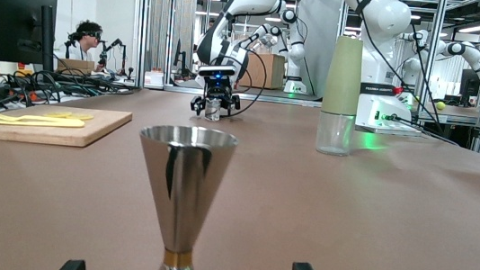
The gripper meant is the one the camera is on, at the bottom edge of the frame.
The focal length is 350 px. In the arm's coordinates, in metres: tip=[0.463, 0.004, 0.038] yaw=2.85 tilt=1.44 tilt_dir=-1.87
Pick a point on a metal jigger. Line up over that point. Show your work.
Metal jigger: at (186, 157)
Spot straight below the gripper: (190, 269)
Gap right in the image ≈ -0.005 m
Gap up in the image ≈ -0.011 m, after correcting for the viewing angle (in raw pixels, the point is above the landing spot)
Image right, in the arm's axes = (cos(yaw), sin(yaw)) = (cos(2.85), sin(2.85)) = (-0.958, 0.287)
Image up, in the arm's axes = (-sin(yaw), cos(yaw)) = (-0.287, -0.958)
Move = gap right × image right + gap up × image up = -0.005 × (-0.958, 0.287) + (-0.011) × (-0.287, -0.958) = (0.008, 0.009) m
New position = tip + move = (0.463, 0.004) + (0.008, 0.009) = (0.471, 0.013) m
Length of the move = √(0.008² + 0.009²) = 0.012 m
Lined up to begin with (within 0.02 m)? 0.012 < 0.02, so yes
